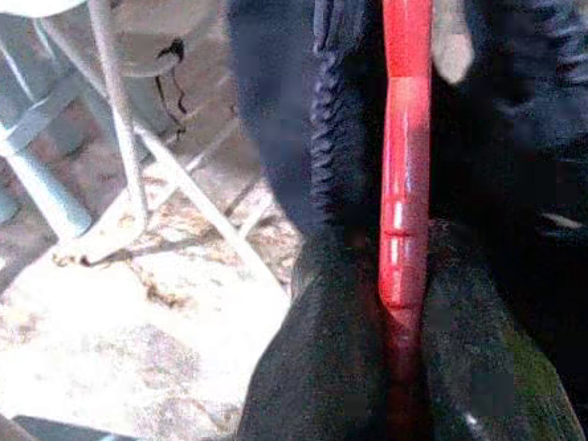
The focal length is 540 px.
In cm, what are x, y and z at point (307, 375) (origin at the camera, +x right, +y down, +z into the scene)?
(0.2, 1.7, 5.8)

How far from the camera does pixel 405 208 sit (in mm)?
69

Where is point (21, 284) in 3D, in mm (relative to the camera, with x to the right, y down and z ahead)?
(-569, 134, 1187)

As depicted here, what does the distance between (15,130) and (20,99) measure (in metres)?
0.063

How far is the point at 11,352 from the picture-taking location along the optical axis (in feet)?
3.509

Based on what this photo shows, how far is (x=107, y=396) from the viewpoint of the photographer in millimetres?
953

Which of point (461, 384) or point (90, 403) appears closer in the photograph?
point (461, 384)

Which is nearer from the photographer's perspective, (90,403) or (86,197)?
(90,403)

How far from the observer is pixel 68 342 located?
41.36 inches

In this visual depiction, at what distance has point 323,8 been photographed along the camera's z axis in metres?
0.083

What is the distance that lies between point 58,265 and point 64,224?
8.9 cm

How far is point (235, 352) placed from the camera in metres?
0.943

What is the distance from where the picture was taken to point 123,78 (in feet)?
2.348

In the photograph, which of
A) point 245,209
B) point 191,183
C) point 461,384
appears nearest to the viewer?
point 461,384

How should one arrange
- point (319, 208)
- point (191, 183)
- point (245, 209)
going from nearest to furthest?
1. point (319, 208)
2. point (191, 183)
3. point (245, 209)

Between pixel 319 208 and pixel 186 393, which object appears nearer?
pixel 319 208

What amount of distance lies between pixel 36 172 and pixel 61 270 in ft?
0.687

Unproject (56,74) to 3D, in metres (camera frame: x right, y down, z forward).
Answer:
(-0.493, -0.305, 1.175)

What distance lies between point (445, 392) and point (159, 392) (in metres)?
0.947

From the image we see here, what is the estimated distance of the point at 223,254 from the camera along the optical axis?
1093 mm

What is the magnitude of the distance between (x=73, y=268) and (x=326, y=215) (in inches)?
46.38

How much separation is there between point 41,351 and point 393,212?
1123 millimetres

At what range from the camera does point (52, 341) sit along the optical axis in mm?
1063
